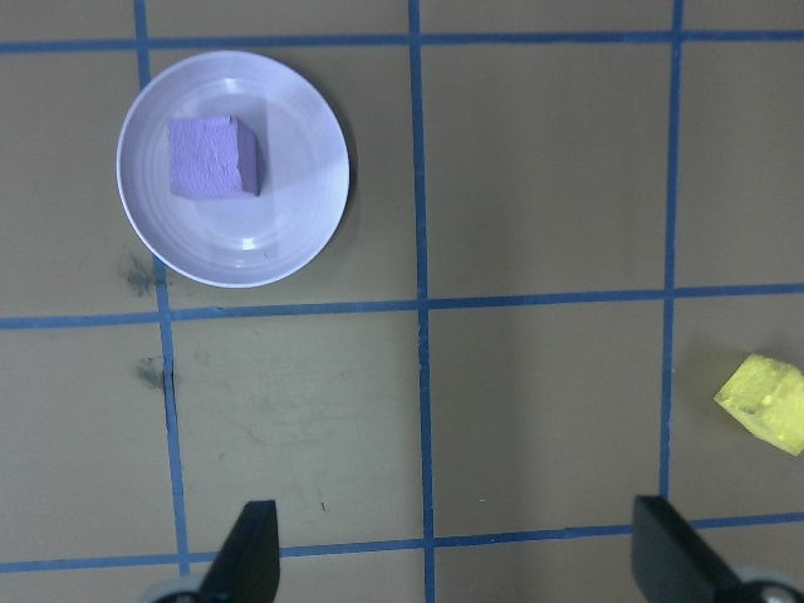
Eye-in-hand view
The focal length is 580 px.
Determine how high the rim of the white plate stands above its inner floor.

2 cm

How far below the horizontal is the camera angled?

83°

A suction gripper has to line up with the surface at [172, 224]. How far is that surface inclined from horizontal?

20°

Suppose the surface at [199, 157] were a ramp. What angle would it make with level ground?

1°

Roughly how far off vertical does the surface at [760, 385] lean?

2°

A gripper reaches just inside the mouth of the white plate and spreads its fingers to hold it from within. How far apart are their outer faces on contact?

19 cm

